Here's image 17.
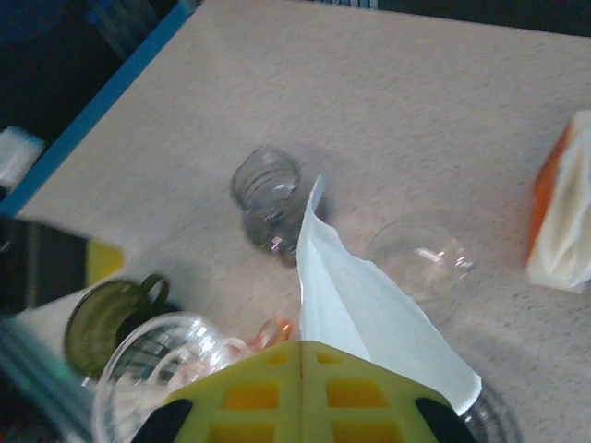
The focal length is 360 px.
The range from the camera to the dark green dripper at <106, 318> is 0.405 m.
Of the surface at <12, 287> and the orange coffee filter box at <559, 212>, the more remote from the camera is the orange coffee filter box at <559, 212>.
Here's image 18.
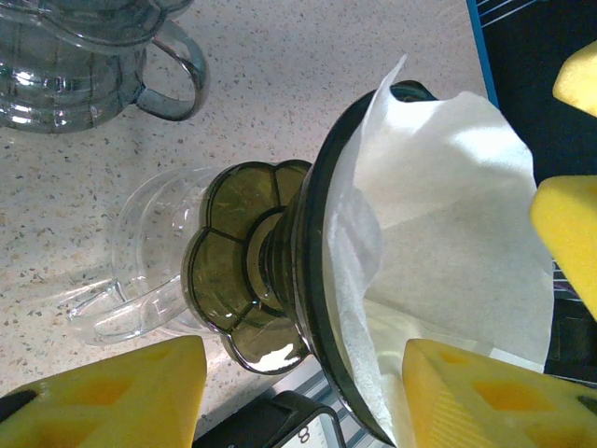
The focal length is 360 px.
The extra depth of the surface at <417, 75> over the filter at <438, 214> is 0.316 m.
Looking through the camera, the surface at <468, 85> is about 0.548 m away.
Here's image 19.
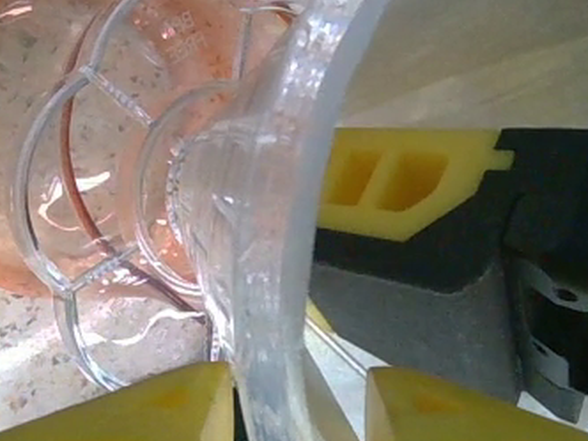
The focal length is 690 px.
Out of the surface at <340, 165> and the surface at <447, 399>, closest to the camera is the surface at <447, 399>.
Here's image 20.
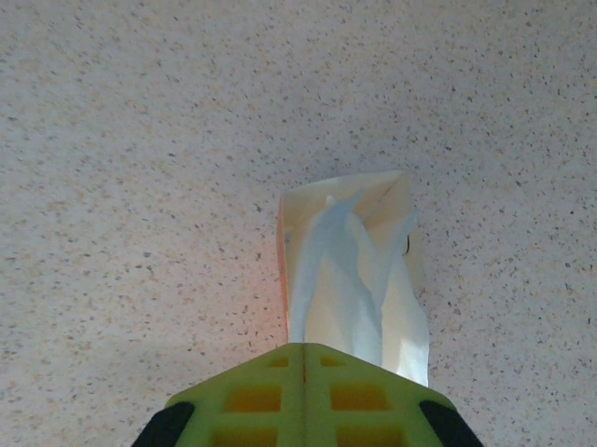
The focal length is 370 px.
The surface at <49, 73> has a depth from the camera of 0.255 m.
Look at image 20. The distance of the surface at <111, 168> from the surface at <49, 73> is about 0.086 m.
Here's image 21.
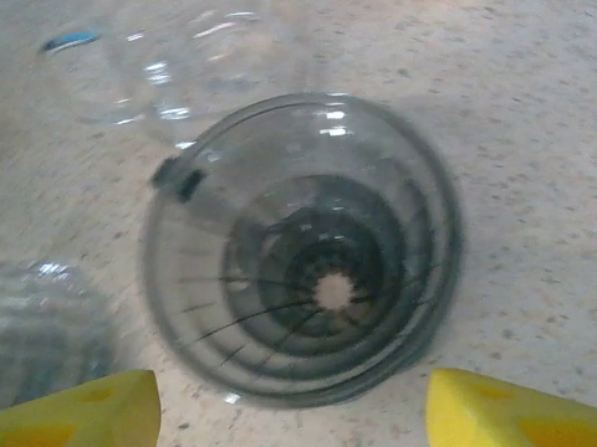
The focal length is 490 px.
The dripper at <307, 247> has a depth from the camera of 0.219 m.
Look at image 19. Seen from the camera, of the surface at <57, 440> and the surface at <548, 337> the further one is the surface at <548, 337>.
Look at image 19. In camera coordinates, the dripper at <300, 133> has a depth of 0.075 m.
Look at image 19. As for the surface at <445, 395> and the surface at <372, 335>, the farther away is the surface at <372, 335>.
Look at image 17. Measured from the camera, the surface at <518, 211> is 0.401 m away.
